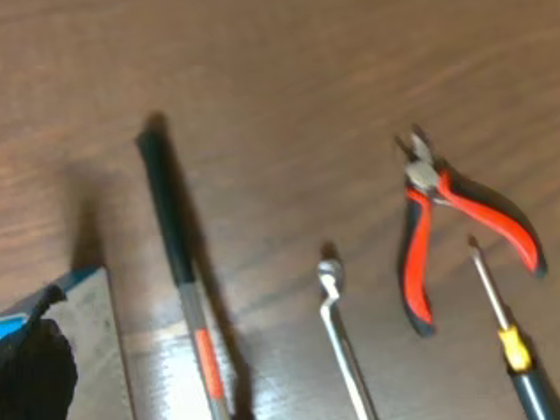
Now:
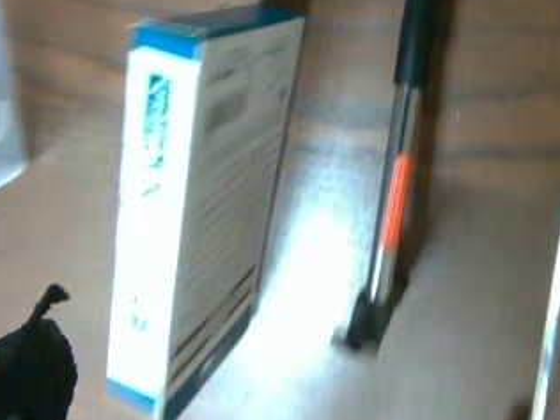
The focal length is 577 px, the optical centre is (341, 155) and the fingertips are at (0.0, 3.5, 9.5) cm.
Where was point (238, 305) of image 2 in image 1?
out of view
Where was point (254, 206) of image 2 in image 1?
[114, 414]
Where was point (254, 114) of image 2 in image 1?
[87, 348]
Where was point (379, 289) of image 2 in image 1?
out of view
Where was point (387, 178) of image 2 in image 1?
[197, 349]
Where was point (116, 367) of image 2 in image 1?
out of view
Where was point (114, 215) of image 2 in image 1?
out of view
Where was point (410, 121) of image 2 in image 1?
[195, 305]
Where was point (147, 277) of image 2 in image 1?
out of view
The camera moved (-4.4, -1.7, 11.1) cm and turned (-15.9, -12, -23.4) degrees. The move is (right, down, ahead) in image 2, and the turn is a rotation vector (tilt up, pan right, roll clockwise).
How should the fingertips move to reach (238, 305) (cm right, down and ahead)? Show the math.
Match in image 1: out of view, so can't triangulate
Depth ≈ 24.6 cm
Right of the camera = (x − centre x) × depth / focal length = (238 − 341) × 24.6 / 577 = -4.4 cm
Down from the camera = (y − centre y) × depth / focal length = (305 − 155) × 24.6 / 577 = 6.4 cm
Offset = (right, down, depth) − fingertips = (-4.4, 6.4, 24.6) − (0.0, 3.5, 9.5) = (-4.4, 2.9, 15.1) cm
Between the fingers? no
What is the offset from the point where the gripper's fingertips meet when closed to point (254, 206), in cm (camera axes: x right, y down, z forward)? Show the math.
Match in image 1: (114, 414)
Lens distortion: small
With the camera's turn undone = (114, 414) rotated by (15.9, 12, 23.4) degrees = (209, 159)
Parallax in y = 159 − 206 = -47 px
Pixels from centre = 159 − 155 = 4 px
Depth = (focal length × move down − pixels from centre × move ahead) / parallax = (577 × (-1.7) − 4 × 11.1) / (-47) = (-980.9 − 44.4) / (-47) = -1025.3 / (-47) = 21.8 cm
Right of the camera = (x − centre x) × depth / focal length = (254 − 341) × 21.8 / 577 = -3.3 cm
Down from the camera = (y − centre y) × depth / focal length = (206 − 155) × 21.8 / 577 = 1.9 cm
Offset = (right, down, depth) − fingertips = (-3.3, 1.9, 21.8) − (0.0, 3.5, 9.5) = (-3.3, -1.6, 12.3) cm
Between the fingers? no
